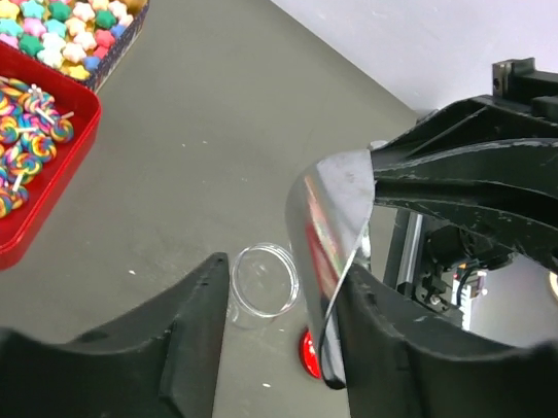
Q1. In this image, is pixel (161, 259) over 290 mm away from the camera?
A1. Yes.

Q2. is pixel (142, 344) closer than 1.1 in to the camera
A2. No.

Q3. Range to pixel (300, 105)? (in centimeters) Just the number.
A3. 62.1

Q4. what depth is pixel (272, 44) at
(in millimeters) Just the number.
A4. 642

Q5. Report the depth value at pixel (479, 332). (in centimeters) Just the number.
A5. 61.7

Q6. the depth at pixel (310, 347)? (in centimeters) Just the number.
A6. 46.4

